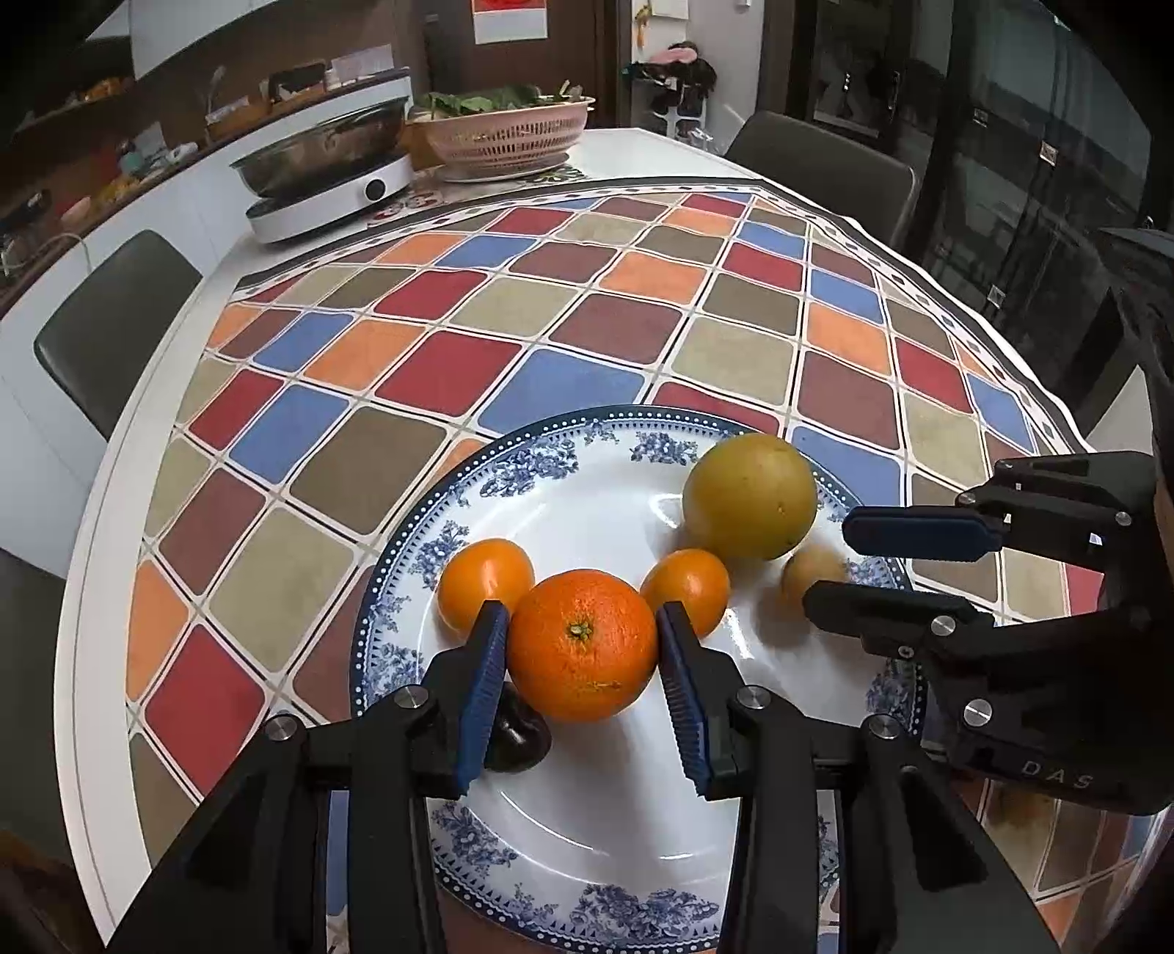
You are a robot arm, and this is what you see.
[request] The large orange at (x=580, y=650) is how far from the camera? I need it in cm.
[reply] 10cm.
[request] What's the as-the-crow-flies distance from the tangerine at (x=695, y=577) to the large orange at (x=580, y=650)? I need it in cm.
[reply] 6cm.
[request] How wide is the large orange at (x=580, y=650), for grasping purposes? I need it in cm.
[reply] 4cm.
